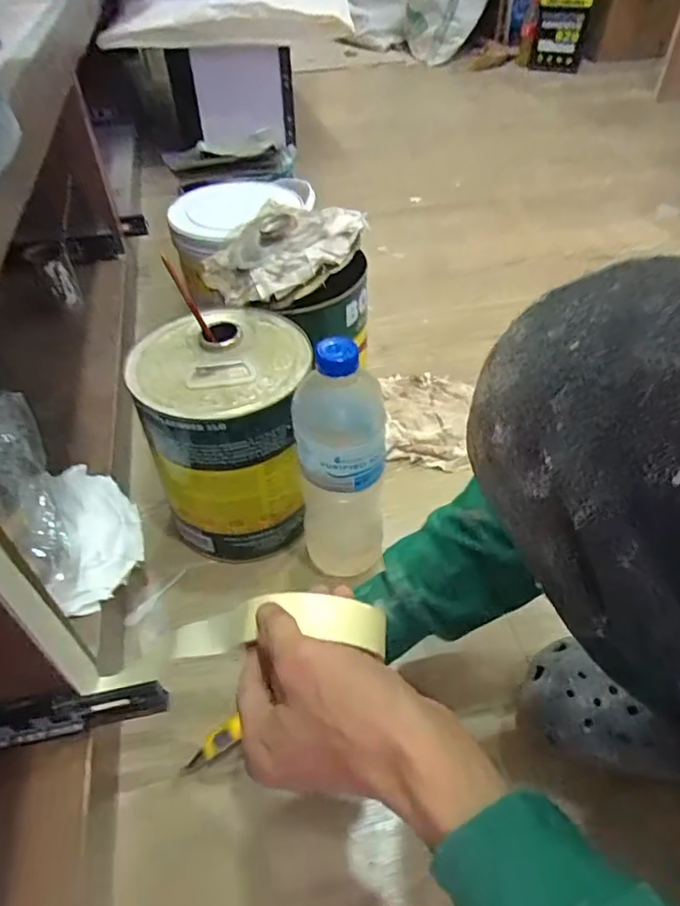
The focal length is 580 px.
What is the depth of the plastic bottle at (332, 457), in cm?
51.3
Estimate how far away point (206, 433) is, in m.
0.510
